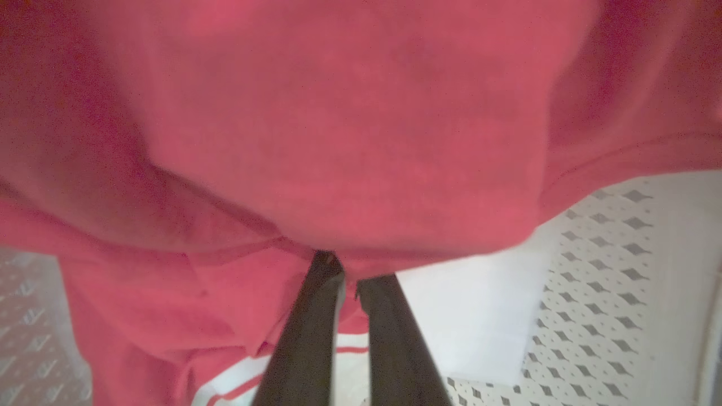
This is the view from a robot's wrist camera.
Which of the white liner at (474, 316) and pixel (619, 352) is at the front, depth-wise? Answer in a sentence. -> In the comparison between the white liner at (474, 316) and pixel (619, 352), the closer to the camera is pixel (619, 352).
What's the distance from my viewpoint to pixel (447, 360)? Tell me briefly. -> The distance between the lens and pixel (447, 360) is 20.4 centimetres.
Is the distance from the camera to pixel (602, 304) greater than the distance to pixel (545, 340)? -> no
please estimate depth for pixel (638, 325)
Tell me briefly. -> The depth of pixel (638, 325) is 12.8 centimetres.
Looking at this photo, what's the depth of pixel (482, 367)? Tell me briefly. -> The distance from the camera to pixel (482, 367) is 20.8 centimetres.
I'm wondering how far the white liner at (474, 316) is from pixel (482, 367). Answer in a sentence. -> The segment joining pixel (482, 367) and the white liner at (474, 316) has a length of 4.9 centimetres.
